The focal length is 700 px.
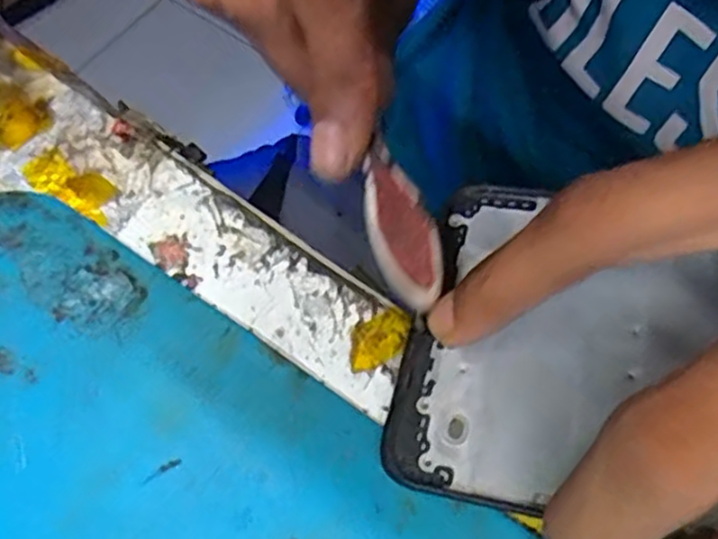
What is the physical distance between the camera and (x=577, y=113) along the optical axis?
1.087 feet

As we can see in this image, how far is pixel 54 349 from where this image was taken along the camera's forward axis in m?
0.16

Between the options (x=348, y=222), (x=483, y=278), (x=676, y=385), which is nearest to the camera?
(x=676, y=385)

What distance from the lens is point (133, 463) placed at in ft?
0.48

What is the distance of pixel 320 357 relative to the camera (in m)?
0.15

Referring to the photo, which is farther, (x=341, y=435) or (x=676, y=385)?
(x=341, y=435)

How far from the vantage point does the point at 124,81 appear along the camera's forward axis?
4.431ft

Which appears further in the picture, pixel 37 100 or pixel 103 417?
pixel 37 100

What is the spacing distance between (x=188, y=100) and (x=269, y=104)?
154mm

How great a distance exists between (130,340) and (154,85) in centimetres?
131.0

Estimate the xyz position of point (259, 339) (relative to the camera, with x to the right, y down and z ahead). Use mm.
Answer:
(-22, 15, 156)

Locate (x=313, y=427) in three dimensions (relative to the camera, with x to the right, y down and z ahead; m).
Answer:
(-0.009, 0.033, 0.148)

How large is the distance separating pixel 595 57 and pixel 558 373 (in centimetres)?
21.1

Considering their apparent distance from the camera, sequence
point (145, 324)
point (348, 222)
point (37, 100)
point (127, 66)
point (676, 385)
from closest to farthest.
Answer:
point (676, 385) < point (145, 324) < point (37, 100) < point (348, 222) < point (127, 66)

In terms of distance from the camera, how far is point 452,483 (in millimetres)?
135

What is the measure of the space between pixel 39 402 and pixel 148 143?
0.219 ft

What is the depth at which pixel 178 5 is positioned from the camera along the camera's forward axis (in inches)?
53.92

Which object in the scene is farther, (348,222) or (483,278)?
(348,222)

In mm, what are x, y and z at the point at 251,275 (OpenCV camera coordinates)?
(-25, 1, 163)

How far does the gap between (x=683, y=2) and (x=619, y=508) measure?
0.24m

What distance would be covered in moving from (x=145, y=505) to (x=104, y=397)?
2.4cm

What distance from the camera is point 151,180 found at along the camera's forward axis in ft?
0.57

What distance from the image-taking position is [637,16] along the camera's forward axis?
0.28 m
